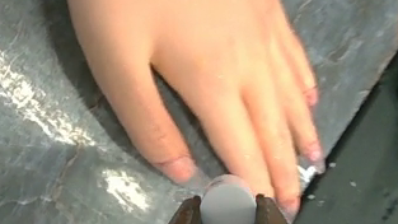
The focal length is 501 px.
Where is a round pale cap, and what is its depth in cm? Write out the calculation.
Position in the image: (229, 207)
Opposite edges: (201, 207), (254, 207)
Size in pixels = 254 - 201 = 53 px
Actual size ≈ 1.5 cm
Depth = focal length * actual size / size in pixels = 501 * 1.5 / 53 = 14.2 cm
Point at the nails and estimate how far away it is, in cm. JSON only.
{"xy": [310, 155], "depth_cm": 25.1}
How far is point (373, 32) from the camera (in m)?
0.289
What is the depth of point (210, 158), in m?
0.223
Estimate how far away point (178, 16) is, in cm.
16.7
